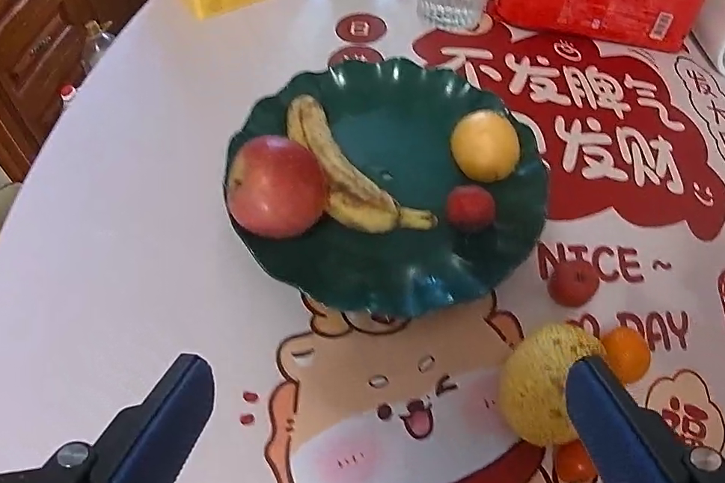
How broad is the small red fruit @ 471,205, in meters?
The small red fruit @ 471,205: about 0.034 meters.
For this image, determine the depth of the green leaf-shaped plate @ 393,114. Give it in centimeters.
About 38.5 centimeters.
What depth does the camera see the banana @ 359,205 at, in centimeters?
The depth is 29.7 centimeters.
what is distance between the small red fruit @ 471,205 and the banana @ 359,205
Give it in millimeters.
roughly 76 millimeters
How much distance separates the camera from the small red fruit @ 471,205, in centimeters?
Depth: 30.8 centimeters.
